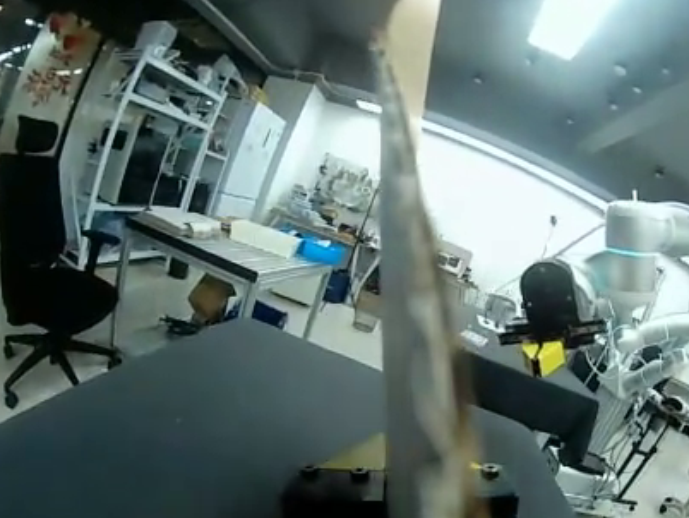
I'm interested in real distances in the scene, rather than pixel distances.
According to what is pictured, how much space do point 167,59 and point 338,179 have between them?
2964mm

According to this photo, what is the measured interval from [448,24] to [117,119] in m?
2.998

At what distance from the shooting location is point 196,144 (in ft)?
10.348

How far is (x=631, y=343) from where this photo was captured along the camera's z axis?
1066 millimetres

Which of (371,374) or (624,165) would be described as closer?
(371,374)

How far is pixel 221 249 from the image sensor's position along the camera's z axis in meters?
1.427

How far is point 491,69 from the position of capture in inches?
134.98

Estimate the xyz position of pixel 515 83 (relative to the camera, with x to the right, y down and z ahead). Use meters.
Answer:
(1.847, -2.107, 3.472)

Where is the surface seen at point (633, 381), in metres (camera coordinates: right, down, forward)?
(1.488, 0.599, 1.345)

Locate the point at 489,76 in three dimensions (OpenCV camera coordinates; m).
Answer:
(1.583, -2.210, 3.602)

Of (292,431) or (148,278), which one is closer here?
(292,431)

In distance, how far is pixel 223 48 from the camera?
11.757ft

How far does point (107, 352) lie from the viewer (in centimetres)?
139.3

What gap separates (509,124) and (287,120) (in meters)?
2.762

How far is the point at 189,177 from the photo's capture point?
124.06 inches

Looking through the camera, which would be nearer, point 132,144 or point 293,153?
point 132,144

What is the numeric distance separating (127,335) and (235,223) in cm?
95.4

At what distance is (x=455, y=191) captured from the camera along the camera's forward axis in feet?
14.787

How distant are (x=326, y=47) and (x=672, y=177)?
4.835 meters

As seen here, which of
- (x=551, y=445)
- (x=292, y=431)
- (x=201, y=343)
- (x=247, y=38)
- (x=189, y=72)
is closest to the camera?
(x=292, y=431)

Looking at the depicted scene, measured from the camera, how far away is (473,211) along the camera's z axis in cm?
447.7

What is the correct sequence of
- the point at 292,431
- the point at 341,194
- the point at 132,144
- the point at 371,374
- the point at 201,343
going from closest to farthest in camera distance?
the point at 292,431 → the point at 201,343 → the point at 371,374 → the point at 132,144 → the point at 341,194

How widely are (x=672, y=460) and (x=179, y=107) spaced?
19.548 feet
